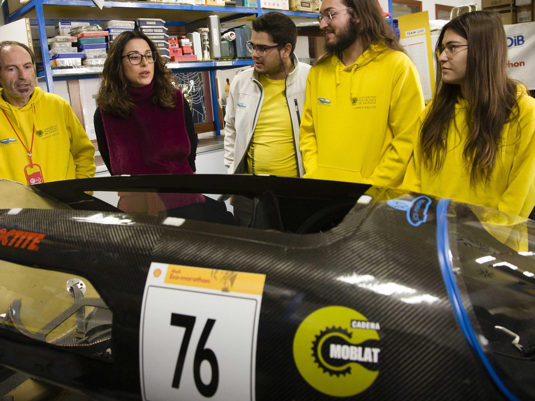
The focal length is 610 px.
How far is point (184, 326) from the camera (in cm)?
122.4
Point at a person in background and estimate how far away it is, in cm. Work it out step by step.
Location: (266, 107)
Edge pixels: (246, 223), (279, 12)
Size in the image = √((279 - 246)² + (223 - 12)²) = 214 px
Real size ≈ 87.8 cm
Distance from the camera = focal length · real size / size in the image = 610 · 87.8 / 214 = 250.3 cm
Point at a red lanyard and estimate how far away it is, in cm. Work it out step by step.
Location: (18, 135)
Edge pixels: (2, 109), (33, 166)
Size in the image = √((33 - 2)² + (166 - 109)²) = 65 px
Real size ≈ 23.7 cm
Distance from the camera = focal length · real size / size in the image = 610 · 23.7 / 65 = 222.4 cm
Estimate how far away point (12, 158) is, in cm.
218.7
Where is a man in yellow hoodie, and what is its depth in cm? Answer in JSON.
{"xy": [357, 92], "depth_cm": 215.3}
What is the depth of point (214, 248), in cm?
127.0
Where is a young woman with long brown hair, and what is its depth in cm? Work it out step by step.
Location: (478, 124)
Edge pixels: (470, 13), (486, 206)
Size in the image = √((486 - 470)² + (206 - 13)²) = 194 px
Real size ≈ 60.1 cm
Distance from the camera = focal length · real size / size in the image = 610 · 60.1 / 194 = 189.0 cm
